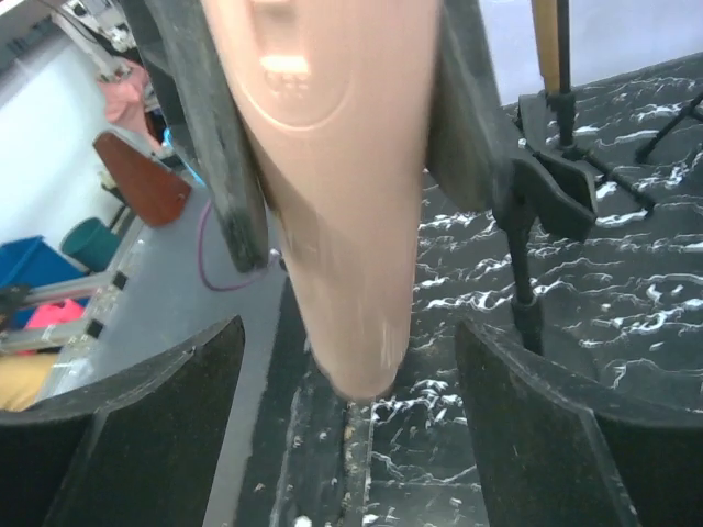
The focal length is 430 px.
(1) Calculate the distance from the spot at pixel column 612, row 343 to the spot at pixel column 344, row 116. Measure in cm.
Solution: ~46.2 centimetres.
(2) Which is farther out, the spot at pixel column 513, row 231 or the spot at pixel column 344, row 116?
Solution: The spot at pixel column 513, row 231.
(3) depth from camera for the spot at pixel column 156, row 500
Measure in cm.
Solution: ~8.3 centimetres.
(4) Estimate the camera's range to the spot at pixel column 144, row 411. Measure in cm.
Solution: ~7.7 centimetres.
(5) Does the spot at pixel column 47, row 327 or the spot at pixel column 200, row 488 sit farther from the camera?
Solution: The spot at pixel column 47, row 327.
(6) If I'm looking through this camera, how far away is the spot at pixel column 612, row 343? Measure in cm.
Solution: ~43.1 centimetres.
